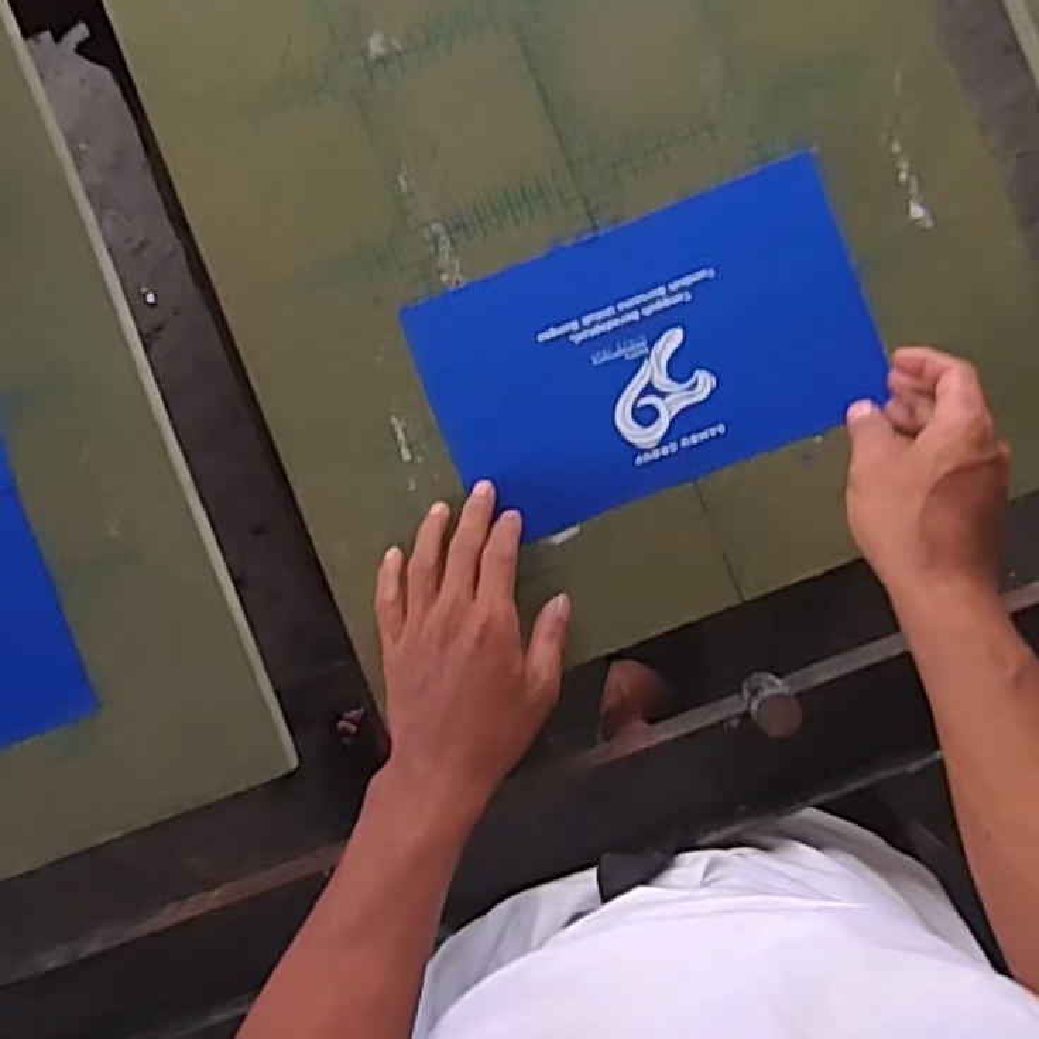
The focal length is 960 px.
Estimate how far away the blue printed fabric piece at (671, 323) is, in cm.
56.1
